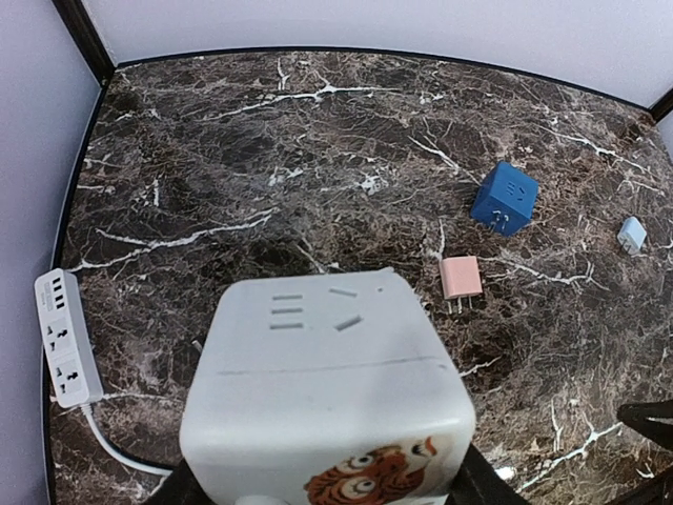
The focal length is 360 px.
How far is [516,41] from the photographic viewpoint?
490 mm

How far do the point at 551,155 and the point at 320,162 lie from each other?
0.360 meters

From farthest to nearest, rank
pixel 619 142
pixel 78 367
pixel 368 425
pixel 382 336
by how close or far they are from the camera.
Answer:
pixel 619 142 > pixel 78 367 > pixel 382 336 > pixel 368 425

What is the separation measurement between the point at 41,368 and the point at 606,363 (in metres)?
0.763

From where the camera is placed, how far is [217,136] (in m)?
0.441

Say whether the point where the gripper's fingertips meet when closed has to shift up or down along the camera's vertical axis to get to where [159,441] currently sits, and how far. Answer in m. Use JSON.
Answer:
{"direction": "down", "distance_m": 0.147}

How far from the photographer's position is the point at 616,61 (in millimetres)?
480

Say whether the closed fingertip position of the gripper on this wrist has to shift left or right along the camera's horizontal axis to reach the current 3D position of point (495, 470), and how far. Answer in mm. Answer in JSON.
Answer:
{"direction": "right", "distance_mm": 40}

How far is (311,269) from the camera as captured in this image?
1.291ft

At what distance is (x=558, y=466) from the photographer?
0.332 m

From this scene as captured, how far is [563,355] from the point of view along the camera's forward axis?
1.239 ft

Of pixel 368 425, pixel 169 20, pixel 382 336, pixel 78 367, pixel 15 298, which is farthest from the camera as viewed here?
pixel 169 20

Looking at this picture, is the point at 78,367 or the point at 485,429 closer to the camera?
the point at 78,367

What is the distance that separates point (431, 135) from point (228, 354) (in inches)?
18.15

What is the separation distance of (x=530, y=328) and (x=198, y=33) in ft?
2.097

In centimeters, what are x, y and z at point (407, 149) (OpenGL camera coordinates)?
(10.4, 13.5, -45.1)

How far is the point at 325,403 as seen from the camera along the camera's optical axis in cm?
5.9

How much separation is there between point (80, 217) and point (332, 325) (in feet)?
1.501

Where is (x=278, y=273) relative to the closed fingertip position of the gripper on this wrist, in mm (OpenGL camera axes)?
(-56, 33, -298)

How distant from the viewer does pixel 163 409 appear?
1.099 feet

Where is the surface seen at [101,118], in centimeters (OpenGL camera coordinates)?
(-34.2, 20.5, -44.6)

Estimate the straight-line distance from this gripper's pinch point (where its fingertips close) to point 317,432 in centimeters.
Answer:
4.5

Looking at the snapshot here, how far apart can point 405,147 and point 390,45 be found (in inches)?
8.63

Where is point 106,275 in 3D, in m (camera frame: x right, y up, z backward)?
(-0.264, -0.025, -0.376)

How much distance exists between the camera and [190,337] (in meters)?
0.362

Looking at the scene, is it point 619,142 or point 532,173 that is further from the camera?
point 619,142
